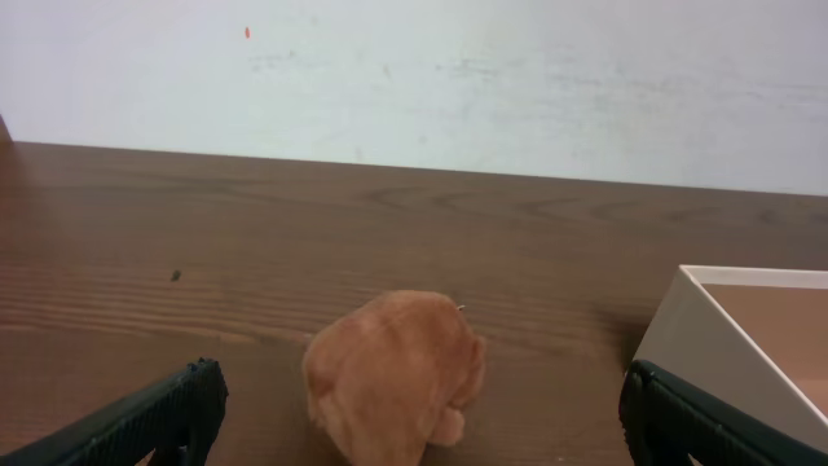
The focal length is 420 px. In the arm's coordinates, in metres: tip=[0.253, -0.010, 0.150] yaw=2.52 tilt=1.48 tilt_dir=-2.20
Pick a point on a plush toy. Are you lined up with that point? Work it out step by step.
Plush toy: at (392, 364)
Where the gripper would land, going straight down: below the picture
Error right in the picture ≈ -0.003 m
Error up in the picture ≈ 0.084 m
Picture right, in the arm's axes = (cos(yaw), sin(yaw)) = (cos(2.52), sin(2.52)) = (-0.813, 0.582)
Picture up, in the arm's axes = (-sin(yaw), cos(yaw)) = (-0.582, -0.813)
Move = error right × picture right + error up × picture up = -0.003 × (-0.813, 0.582) + 0.084 × (-0.582, -0.813) = (-0.046, -0.070) m
New position = tip + move = (0.253, -0.010) + (-0.046, -0.070) = (0.207, -0.080) m
Distance to move = √((-0.046)² + (-0.070)²) = 0.084 m
Lined up (within 0.02 m)? 0.084 ≥ 0.02, so no
